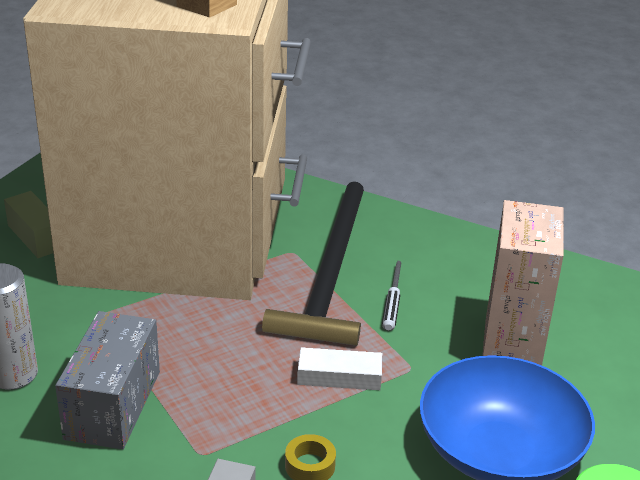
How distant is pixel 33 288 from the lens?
51.28 inches

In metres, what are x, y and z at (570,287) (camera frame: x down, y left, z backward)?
(0.059, -0.311, -1.340)

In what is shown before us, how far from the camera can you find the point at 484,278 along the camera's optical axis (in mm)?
1350

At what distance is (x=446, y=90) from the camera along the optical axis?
3.477 meters

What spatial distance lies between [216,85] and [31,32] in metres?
0.199

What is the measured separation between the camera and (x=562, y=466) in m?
1.063

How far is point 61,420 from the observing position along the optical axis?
107.9 centimetres

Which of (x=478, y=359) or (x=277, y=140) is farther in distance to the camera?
(x=277, y=140)

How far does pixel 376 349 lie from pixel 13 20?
2.976 metres

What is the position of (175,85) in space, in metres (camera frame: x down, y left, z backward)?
(-0.164, 0.153, -1.143)

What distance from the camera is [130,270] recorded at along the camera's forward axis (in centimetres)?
128.7

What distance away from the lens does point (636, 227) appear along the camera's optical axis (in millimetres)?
2846

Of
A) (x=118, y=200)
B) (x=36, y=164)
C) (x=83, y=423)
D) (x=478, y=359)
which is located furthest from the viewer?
(x=36, y=164)

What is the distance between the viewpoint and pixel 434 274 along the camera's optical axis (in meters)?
1.353

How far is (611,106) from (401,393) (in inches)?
97.38

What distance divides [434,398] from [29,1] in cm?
325.7

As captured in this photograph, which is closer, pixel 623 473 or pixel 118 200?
pixel 623 473
